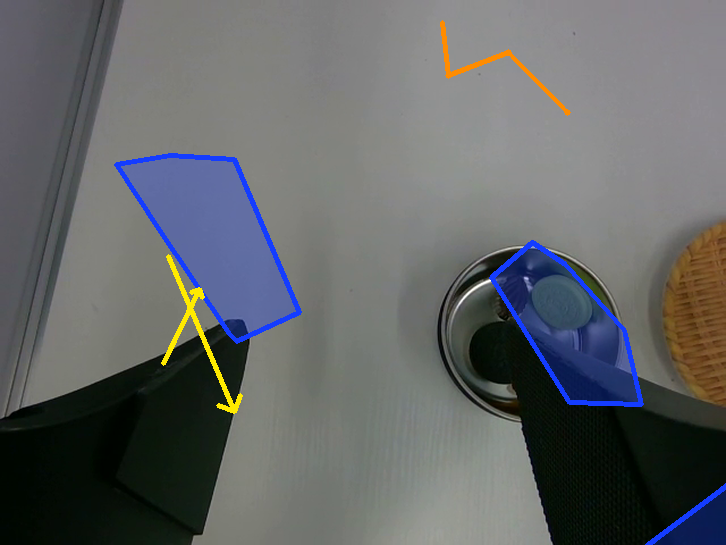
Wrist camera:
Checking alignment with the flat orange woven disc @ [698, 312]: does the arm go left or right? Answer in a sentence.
With respect to the fingers, the flat orange woven disc @ [698, 312] is located on the right.
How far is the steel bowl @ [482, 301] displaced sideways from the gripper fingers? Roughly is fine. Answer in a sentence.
The off-center distance of the steel bowl @ [482, 301] from the gripper centerline is 3 inches right.
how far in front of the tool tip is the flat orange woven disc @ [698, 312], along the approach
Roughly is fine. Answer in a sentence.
The fingertips would draw level with the flat orange woven disc @ [698, 312] after a forward move of 4 inches.
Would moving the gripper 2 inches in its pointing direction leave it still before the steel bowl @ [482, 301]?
yes
